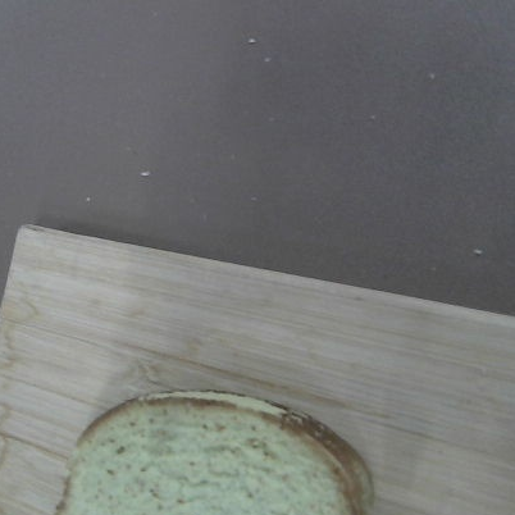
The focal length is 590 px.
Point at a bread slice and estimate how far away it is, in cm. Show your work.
Position in the image: (190, 481)
Endpoints: (67, 482), (369, 482)
Span in the image = 369 − 67 = 302 px
Actual span ≈ 10.2 cm
Depth = focal length × actual span ÷ span in the image = 590 × 10.2 ÷ 302 = 19.9 cm
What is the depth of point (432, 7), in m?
0.220
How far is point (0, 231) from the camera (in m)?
0.278
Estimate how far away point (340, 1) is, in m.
0.233
